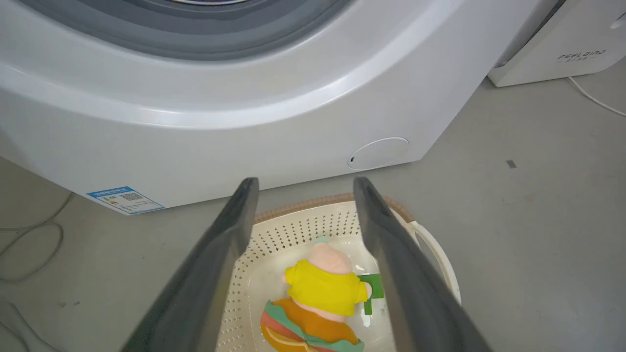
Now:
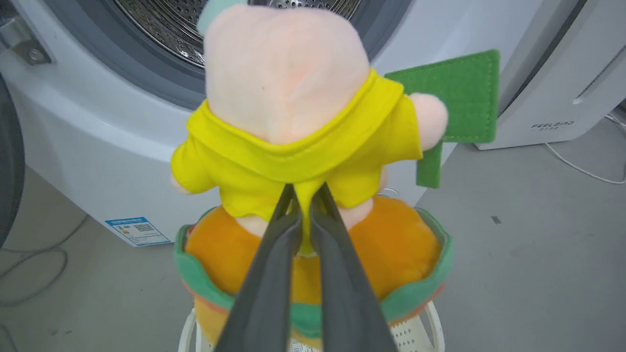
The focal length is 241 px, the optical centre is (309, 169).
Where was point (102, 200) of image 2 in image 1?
[75, 173]
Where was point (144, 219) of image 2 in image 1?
[128, 188]
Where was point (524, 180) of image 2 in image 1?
[543, 119]
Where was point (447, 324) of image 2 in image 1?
[456, 273]
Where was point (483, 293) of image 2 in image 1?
[494, 241]
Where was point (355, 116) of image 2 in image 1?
moved
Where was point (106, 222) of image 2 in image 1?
[89, 194]
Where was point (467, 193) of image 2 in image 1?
[480, 137]
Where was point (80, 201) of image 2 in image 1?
[50, 175]
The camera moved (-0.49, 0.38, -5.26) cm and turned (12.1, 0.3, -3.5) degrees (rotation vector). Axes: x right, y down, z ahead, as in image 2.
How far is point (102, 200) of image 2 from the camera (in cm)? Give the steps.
In image 1: (75, 173)
Lens distortion: too large to triangulate
Depth by eye ~ 36.3 cm
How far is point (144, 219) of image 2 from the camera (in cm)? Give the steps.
In image 1: (128, 188)
Lens distortion: small
With the camera's turn undone = (128, 188) rotated by (-12.1, -0.3, 3.5) degrees = (117, 229)
Shift in x = 117 - 144 = -27 px
Pixels from centre = 117 - 309 = -192 px
Depth = (focal length * move right - pixels from centre * move ahead) / shift = (241 * (-0.49) - (-192) * (-5.26)) / (-27) = (-118.09 - 1009.92) / (-27) = -1128.01 / (-27) = 41.8 cm
